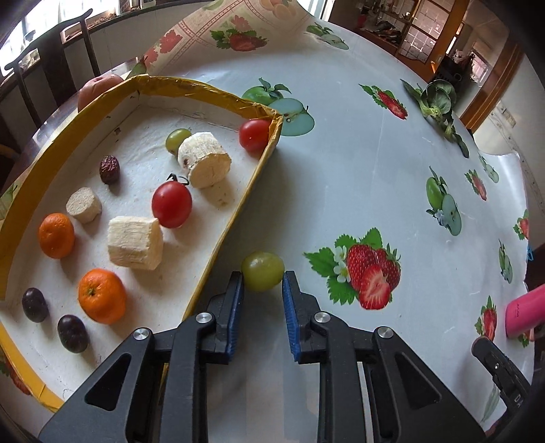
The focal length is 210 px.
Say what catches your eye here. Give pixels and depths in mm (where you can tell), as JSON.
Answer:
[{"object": "green grape", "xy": [263, 275], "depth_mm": 114}, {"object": "apple", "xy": [99, 87]}, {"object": "yellow-rimmed tray", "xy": [238, 211]}, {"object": "red date", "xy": [109, 168], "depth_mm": 132}]

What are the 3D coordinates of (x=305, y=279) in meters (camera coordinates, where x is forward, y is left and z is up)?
(0.135, -0.028, -0.037)

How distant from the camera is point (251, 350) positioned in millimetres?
112

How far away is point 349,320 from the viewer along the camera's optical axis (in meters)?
0.13

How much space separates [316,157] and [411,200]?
11.6cm

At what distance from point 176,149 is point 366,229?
0.549 ft

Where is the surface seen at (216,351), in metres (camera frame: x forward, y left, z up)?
(0.064, 0.017, -0.046)

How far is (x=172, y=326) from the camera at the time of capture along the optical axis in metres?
0.11

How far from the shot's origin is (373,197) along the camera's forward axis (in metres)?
0.17

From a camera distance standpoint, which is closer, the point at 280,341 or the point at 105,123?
the point at 280,341

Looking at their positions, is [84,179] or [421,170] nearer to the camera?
[84,179]

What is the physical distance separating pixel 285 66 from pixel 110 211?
0.913ft

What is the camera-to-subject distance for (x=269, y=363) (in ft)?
0.36

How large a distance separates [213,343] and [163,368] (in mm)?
30

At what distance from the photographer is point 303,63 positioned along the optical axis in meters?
0.24

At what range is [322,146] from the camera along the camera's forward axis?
0.19 meters

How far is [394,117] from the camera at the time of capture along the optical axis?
0.23 metres

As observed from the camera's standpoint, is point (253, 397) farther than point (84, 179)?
No
